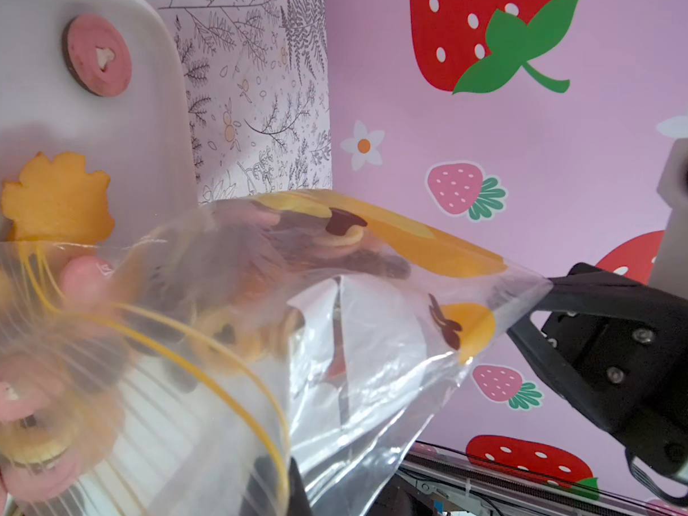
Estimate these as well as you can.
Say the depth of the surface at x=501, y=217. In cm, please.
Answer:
53.4 cm
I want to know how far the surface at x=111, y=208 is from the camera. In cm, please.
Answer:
16.8 cm
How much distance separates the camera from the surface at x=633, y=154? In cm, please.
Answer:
47.1 cm
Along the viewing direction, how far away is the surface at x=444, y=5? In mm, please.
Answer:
456 mm
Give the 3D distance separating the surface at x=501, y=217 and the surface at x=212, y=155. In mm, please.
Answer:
406 mm
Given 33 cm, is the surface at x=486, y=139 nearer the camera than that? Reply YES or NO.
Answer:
NO
